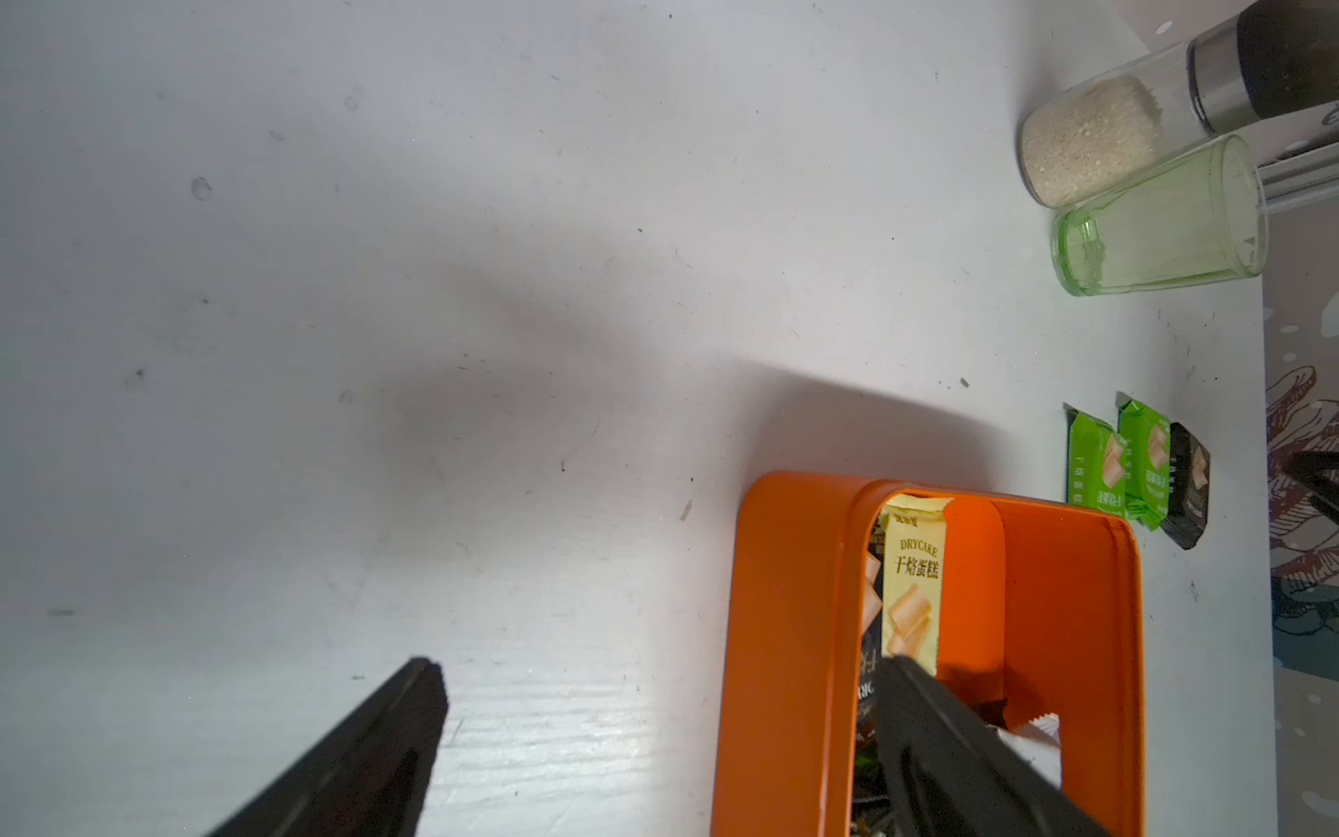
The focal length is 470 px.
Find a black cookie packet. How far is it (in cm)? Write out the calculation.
Location: (1188, 503)
Endpoints: (1182, 547), (1193, 435)
Size in the image = √((1193 − 1182)² + (547 − 435)²) = 113 px
Physical size ≈ 8.1 cm
Depth = focal length × physical size ÷ size in the image = 470 × 8.1 ÷ 113 = 33.7 cm
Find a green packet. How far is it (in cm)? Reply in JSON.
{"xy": [1146, 428], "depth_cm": 32.9}
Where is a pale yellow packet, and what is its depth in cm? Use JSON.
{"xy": [913, 521], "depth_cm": 20.9}
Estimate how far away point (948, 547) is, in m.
0.24
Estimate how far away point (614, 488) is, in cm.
16.8
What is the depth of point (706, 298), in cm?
19.0
